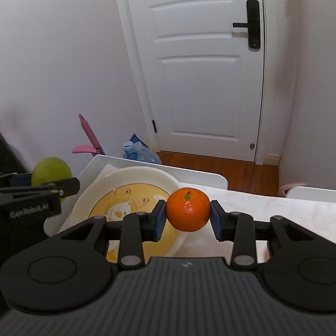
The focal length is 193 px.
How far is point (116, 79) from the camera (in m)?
1.021
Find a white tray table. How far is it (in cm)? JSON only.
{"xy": [158, 168], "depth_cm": 33.4}
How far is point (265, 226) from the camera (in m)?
0.091
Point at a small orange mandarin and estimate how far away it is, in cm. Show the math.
Pixel: (188, 209)
Endpoints: (186, 232), (189, 187)
Size in the image = √((189 - 186)² + (232 - 187)²) = 45 px
Physical size ≈ 3.1 cm
Depth = focal length × physical size / size in the image = 193 × 3.1 / 45 = 13.3 cm
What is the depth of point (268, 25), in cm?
72.0
